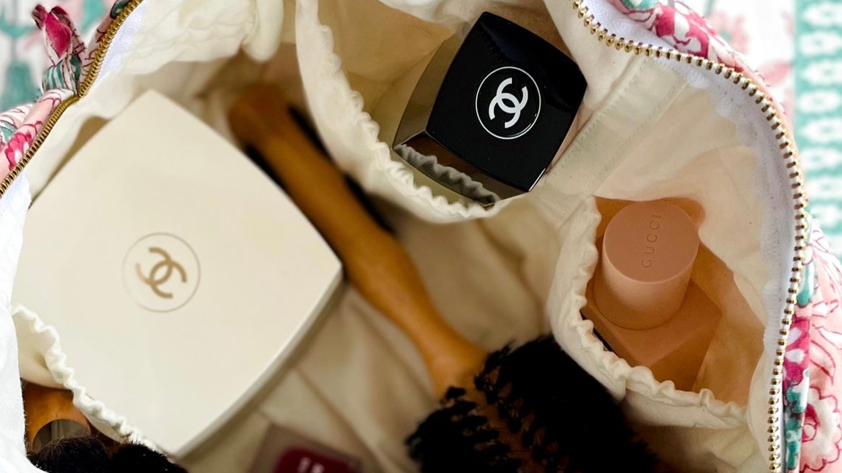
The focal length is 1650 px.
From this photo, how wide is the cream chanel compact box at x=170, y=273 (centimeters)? My estimate is 9.4 cm.
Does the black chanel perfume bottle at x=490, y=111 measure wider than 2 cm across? Yes
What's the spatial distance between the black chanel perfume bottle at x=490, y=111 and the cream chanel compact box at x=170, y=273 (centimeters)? About 11.3 cm, straight-line.
